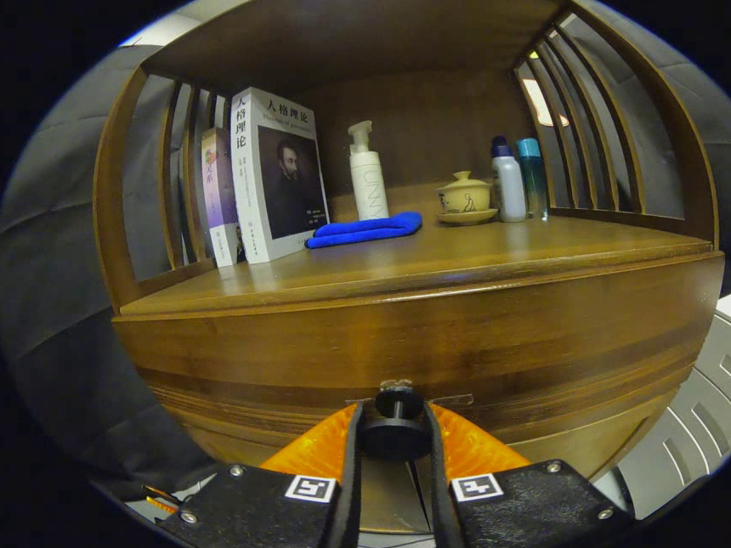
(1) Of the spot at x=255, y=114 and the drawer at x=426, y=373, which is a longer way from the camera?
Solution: The spot at x=255, y=114.
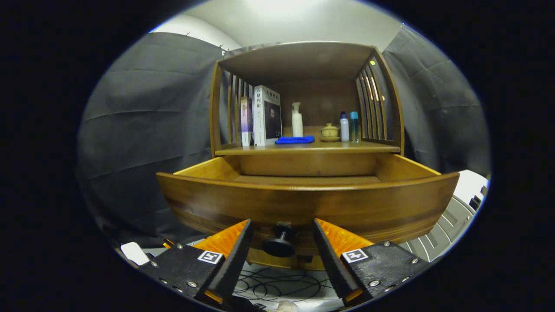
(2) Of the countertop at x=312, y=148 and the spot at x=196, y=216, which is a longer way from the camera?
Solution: The countertop at x=312, y=148.
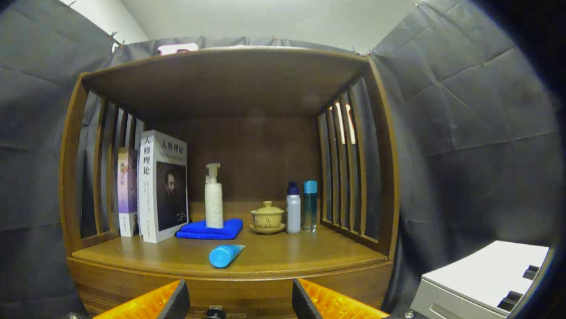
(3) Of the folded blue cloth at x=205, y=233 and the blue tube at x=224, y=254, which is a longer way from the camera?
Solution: The folded blue cloth.
